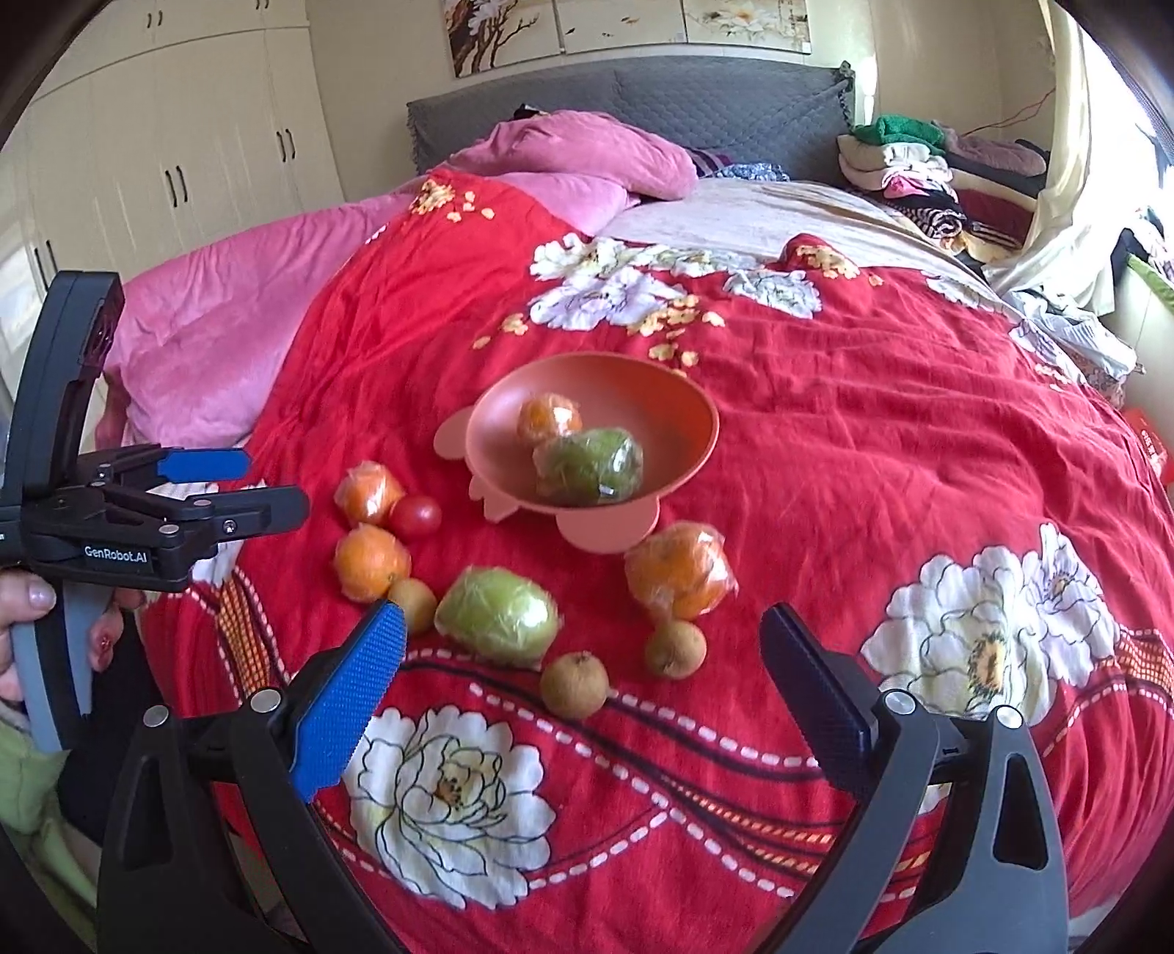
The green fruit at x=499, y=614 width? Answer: 4.7 cm.
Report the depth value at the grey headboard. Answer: 132.5 cm.
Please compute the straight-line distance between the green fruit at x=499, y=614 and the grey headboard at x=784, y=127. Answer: 215.0 cm.
